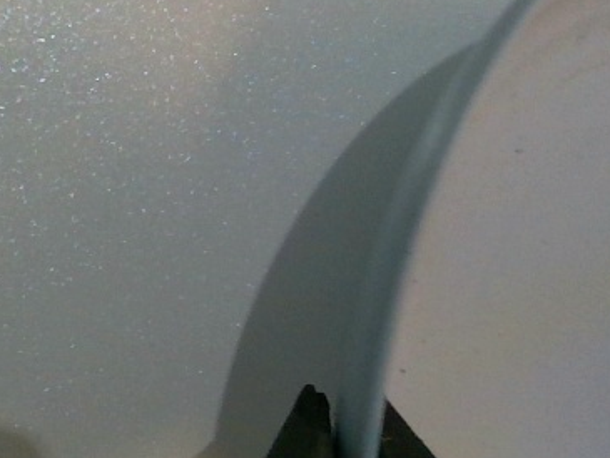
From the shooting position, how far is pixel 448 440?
0.381 feet

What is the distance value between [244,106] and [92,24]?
0.027 m

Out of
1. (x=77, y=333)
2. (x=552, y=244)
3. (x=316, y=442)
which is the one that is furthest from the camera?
(x=552, y=244)

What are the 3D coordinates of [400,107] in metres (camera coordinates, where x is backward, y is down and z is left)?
(-0.129, -0.023, -0.018)

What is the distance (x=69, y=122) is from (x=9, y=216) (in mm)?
17

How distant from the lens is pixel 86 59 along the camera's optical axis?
103 mm

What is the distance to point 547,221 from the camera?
0.129 m

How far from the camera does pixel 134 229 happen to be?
10.6 centimetres

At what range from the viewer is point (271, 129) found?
117mm

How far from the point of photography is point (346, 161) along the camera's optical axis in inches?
4.84

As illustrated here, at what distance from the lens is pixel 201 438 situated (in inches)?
4.39

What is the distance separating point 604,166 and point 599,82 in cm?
1.7

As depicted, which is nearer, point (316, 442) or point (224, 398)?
point (316, 442)

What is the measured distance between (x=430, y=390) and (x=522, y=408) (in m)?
0.024

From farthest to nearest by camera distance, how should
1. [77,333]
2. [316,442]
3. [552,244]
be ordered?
1. [552,244]
2. [77,333]
3. [316,442]

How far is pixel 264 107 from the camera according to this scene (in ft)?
0.384

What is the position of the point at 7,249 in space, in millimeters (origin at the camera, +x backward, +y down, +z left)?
(-97, 3, 44)

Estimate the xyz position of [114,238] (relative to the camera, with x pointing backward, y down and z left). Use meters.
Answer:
(-0.105, 0.002, 0.030)

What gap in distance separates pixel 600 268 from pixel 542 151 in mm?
30

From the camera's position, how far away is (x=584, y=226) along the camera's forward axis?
13.5cm

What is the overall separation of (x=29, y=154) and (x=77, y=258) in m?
0.017

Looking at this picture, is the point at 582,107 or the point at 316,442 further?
the point at 582,107

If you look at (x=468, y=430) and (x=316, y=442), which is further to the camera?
(x=468, y=430)
